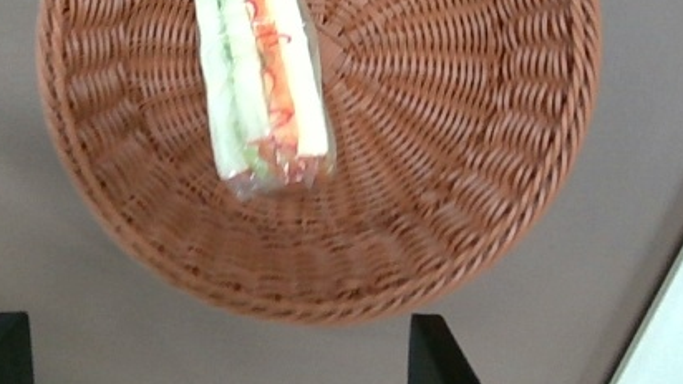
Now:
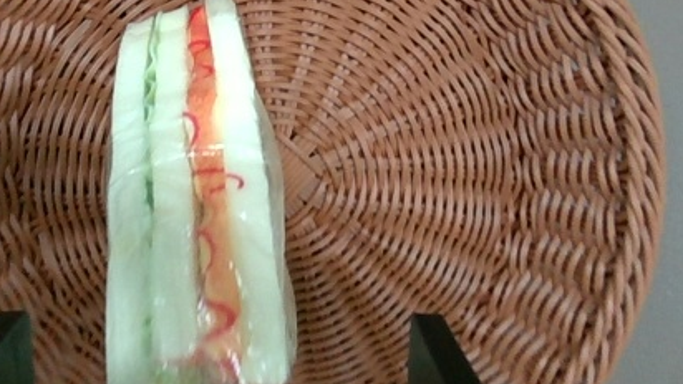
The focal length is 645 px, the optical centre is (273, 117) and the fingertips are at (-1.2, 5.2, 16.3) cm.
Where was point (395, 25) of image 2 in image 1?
out of view
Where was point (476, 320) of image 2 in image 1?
[474, 153]
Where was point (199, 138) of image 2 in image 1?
[258, 14]
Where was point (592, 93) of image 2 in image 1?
out of view
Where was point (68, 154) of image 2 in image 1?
[162, 50]
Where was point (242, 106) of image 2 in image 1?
out of view
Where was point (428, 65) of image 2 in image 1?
out of view
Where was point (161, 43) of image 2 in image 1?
out of view
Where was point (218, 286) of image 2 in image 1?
[279, 100]
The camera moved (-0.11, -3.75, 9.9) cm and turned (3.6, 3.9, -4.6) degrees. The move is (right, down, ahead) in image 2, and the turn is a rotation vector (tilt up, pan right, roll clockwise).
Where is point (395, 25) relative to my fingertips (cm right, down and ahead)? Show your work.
Match in image 1: out of view, so can't triangulate
Estimated depth ≈ 27.6 cm
Right of the camera = (x - centre x) × depth / focal length = (395 - 273) × 27.6 / 645 = 5.2 cm
Down from the camera = (y - centre y) × depth / focal length = (25 - 117) × 27.6 / 645 = -3.9 cm
Offset = (right, down, depth) - fingertips = (5.2, -3.9, 27.6) - (-1.2, 5.2, 16.3) = (6.4, -9.1, 11.3) cm
Between the fingers? no
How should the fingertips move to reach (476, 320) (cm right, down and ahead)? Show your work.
Match in image 1: (474, 153)
Lens distortion: small
Corrected for the turn = (474, 153) rotated by (-3.6, -3.9, 4.6) degrees = (423, 207)
Parallax in y = 207 - 320 = -113 px
Pixels from centre = 207 - 117 = 90 px
Depth = (focal length × move down - pixels from centre × move ahead) / parallax = (645 × (-3.75) - 90 × 9.9) / (-113) = (-2418.75 - 891) / (-113) = -3309.75 / (-113) = 29.3 cm
Right of the camera = (x - centre x) × depth / focal length = (476 - 273) × 29.3 / 645 = 9.2 cm
Down from the camera = (y - centre y) × depth / focal length = (320 - 117) × 29.3 / 645 = 9.2 cm
Offset = (right, down, depth) - fingertips = (9.2, 9.2, 29.3) - (-1.2, 5.2, 16.3) = (10.4, 4.0, 13.0) cm
Between the fingers? no
